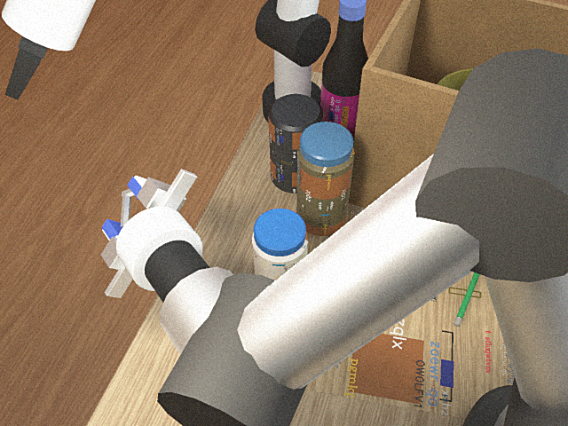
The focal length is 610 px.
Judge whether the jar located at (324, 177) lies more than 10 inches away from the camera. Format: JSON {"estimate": true}
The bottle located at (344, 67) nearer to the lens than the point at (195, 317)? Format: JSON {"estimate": false}
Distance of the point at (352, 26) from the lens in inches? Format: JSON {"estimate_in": 27.1}
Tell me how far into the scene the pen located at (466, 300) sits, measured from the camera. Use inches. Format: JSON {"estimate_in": 27.5}
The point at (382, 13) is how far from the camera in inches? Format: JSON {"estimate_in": 101.3}
